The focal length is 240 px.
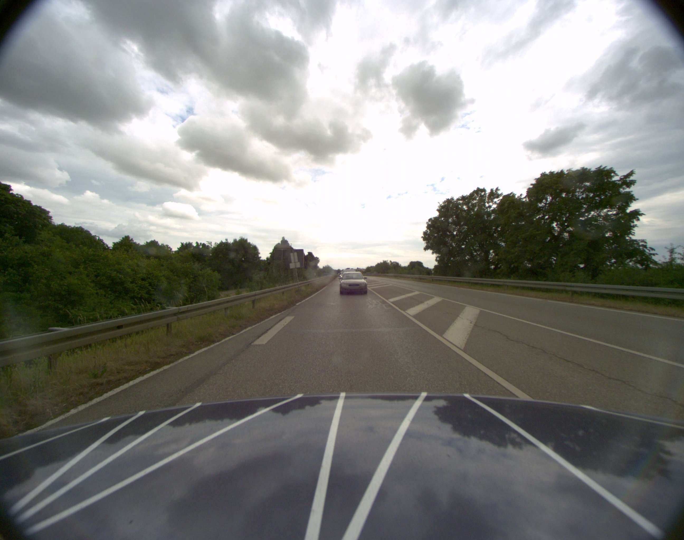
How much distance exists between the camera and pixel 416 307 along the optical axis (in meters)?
10.2

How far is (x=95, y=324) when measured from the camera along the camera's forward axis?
1133 centimetres

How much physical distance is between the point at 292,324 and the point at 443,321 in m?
4.73

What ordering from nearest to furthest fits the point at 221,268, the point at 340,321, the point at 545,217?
the point at 340,321 < the point at 545,217 < the point at 221,268

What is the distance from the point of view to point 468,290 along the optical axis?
1682 centimetres

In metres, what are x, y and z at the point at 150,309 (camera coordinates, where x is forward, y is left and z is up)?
(14.46, 11.59, -2.22)

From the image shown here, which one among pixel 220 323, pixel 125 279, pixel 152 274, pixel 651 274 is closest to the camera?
pixel 220 323

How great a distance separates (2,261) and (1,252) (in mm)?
1931

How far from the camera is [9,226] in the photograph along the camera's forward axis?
42.6ft

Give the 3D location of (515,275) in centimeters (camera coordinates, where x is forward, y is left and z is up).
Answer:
(1907, -1364, -21)

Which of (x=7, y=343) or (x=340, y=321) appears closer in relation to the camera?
(x=340, y=321)

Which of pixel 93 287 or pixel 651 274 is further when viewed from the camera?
pixel 93 287

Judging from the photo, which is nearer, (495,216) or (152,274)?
(152,274)

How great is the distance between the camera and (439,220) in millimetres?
25473

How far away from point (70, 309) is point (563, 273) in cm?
2775

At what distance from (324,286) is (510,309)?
16.7m

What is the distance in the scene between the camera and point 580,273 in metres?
15.5

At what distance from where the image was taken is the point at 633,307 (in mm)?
8252

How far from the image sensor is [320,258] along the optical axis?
232ft

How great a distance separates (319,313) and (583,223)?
17.9 meters

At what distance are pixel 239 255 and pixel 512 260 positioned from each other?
3867 centimetres

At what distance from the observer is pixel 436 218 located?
27569 millimetres

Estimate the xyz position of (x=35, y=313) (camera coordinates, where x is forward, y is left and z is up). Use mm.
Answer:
(10063, 12886, -1730)
